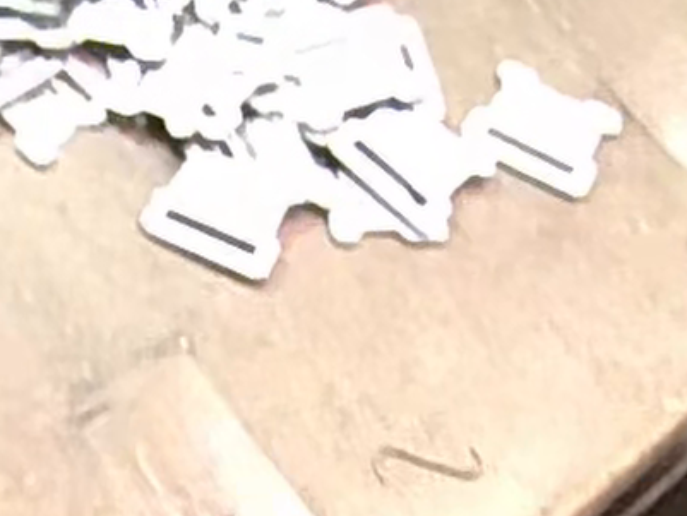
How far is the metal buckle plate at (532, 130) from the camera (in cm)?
53.5
